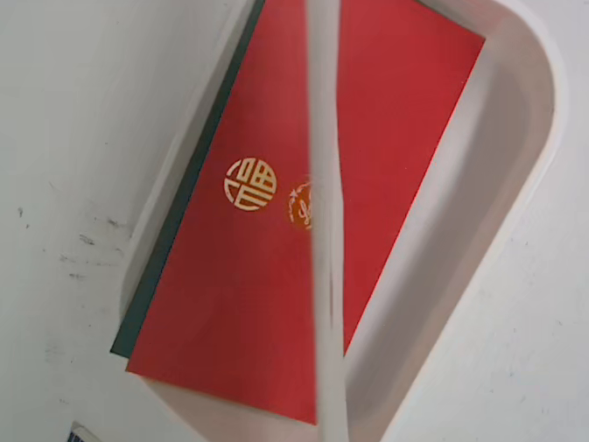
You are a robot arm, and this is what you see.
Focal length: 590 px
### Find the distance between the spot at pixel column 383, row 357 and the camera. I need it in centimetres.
32.8

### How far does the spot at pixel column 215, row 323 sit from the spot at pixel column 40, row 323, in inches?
7.5

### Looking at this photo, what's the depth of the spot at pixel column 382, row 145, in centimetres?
29.4

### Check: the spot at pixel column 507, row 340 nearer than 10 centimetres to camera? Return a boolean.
False

